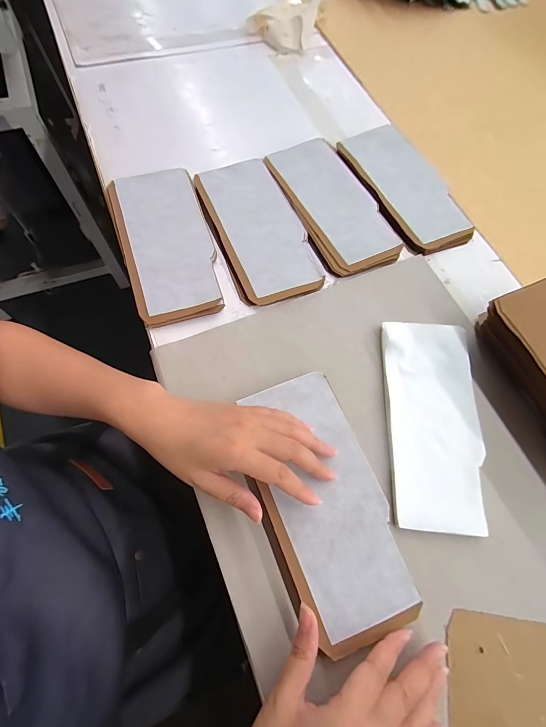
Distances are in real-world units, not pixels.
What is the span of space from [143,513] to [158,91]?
649 millimetres

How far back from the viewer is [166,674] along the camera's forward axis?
1.266 ft

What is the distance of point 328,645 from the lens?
0.27 metres

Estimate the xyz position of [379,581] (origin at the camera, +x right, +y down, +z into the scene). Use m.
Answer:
(0.090, 0.185, 0.291)

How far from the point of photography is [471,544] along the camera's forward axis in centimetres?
31.8

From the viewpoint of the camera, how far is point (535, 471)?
0.35m

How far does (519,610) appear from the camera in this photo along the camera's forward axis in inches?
11.84

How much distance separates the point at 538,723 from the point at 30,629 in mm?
391

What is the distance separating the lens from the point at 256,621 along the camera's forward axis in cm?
28.9

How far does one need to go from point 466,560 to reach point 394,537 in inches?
2.81

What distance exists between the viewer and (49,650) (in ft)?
0.81

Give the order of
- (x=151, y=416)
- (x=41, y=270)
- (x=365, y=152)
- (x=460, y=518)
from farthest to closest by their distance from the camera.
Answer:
(x=41, y=270) → (x=365, y=152) → (x=460, y=518) → (x=151, y=416)

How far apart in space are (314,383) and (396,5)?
854 mm

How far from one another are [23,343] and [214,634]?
394 mm

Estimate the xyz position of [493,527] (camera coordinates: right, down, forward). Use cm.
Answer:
(20.9, 15.6, 32.6)

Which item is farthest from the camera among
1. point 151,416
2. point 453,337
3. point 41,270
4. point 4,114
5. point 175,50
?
point 41,270

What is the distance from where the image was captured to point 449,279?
0.44 metres

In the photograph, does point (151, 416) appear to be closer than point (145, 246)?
Yes

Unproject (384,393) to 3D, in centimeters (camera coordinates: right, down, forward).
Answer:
(12.1, 3.2, 37.2)

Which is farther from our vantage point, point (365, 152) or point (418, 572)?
point (365, 152)

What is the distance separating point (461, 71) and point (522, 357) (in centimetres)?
60.1

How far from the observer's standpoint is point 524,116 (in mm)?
567

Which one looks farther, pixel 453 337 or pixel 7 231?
pixel 7 231
